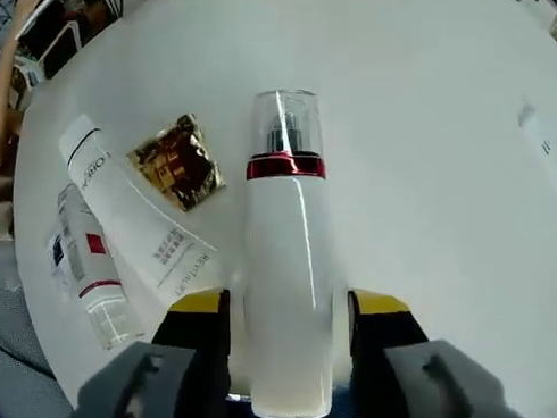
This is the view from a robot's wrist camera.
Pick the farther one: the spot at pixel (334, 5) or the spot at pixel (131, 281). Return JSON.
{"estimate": "spot at pixel (334, 5)"}

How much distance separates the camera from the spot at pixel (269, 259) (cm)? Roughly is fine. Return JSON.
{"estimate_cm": 10}

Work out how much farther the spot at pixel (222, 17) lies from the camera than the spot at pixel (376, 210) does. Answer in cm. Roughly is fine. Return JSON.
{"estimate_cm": 5}

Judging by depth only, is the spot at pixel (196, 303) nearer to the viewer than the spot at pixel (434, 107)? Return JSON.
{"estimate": true}

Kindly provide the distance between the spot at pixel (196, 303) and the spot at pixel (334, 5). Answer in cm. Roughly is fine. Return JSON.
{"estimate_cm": 28}

